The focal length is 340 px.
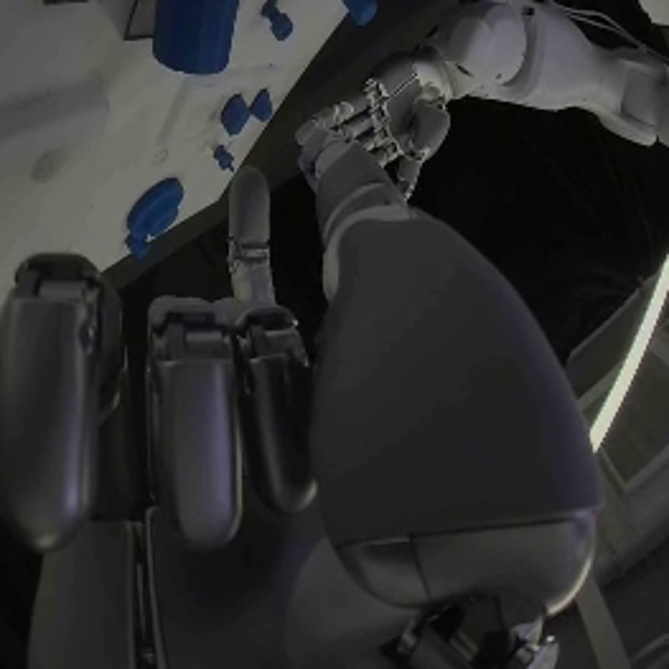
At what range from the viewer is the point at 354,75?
466mm

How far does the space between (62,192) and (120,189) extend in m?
0.079

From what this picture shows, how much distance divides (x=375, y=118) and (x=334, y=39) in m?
0.083

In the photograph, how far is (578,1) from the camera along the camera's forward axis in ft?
2.536

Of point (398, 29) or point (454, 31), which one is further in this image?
point (398, 29)

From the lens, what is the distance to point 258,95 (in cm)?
26.1

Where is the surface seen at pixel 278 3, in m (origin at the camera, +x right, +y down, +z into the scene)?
(-0.035, -0.169, 0.174)

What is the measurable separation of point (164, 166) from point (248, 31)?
4.79 inches

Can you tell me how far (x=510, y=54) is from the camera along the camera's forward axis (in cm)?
29.6

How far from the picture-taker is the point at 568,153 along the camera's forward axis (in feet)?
3.011

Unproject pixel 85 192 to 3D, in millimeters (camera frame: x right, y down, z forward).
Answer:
(-155, -66, 169)

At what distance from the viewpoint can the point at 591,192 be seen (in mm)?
932

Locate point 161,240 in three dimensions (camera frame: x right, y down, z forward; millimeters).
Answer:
(-228, -94, 406)

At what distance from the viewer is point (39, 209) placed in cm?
13.7

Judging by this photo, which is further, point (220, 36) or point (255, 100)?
point (255, 100)

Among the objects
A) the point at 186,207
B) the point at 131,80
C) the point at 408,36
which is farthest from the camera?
the point at 408,36

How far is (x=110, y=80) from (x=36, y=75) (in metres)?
0.045

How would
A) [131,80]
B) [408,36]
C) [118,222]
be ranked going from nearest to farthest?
[131,80] → [118,222] → [408,36]

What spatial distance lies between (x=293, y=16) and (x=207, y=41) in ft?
0.470

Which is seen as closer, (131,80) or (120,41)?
(120,41)

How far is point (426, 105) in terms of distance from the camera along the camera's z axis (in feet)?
1.084

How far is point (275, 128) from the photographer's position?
0.401 metres

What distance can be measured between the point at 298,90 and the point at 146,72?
0.246 meters
